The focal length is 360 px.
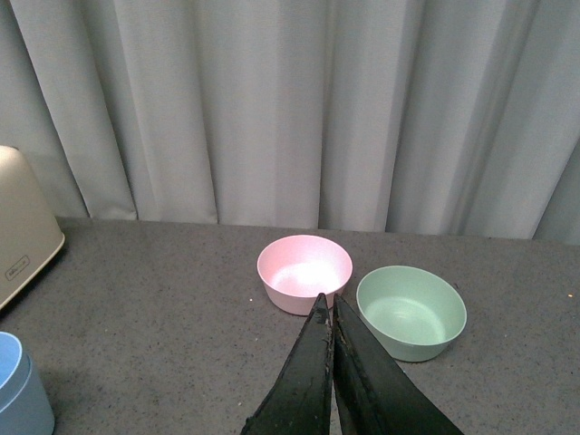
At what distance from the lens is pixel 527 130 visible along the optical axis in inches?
20.43

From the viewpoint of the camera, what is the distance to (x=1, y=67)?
47.3 cm

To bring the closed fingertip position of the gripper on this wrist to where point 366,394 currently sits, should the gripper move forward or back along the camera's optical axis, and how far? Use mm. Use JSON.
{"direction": "back", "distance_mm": 35}

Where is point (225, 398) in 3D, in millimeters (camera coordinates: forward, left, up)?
(352, 64, -173)

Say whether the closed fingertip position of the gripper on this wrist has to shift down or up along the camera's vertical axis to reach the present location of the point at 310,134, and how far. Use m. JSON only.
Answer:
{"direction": "up", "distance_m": 0.148}

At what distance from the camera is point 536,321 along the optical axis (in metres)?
0.44

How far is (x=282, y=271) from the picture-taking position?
502mm

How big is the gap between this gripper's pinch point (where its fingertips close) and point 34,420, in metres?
0.32

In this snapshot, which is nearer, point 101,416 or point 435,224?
point 101,416

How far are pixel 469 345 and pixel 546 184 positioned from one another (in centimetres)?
29.8

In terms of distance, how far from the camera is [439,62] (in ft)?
1.59

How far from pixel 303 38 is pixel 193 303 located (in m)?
0.36

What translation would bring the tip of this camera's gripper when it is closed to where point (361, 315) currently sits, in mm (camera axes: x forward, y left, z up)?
(295, -70, -81)

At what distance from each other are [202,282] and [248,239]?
0.12 m

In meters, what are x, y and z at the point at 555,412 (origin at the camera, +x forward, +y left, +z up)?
(0.343, -0.253, -0.183)

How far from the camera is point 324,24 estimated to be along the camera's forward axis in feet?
1.47

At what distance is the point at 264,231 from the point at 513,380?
387mm

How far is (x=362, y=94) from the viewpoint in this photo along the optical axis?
489 mm

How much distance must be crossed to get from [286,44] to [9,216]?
401 mm

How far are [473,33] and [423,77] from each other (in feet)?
0.25

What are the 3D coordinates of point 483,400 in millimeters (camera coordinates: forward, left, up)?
(352, -190, -176)

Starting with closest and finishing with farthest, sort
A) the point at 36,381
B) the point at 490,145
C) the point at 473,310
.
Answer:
1. the point at 36,381
2. the point at 473,310
3. the point at 490,145

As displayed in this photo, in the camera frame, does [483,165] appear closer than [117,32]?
No

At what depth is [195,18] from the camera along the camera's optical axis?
0.45m

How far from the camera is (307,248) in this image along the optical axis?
1.677 feet

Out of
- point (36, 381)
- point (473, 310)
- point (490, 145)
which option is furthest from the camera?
point (490, 145)

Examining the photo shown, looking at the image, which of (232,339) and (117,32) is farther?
(117,32)
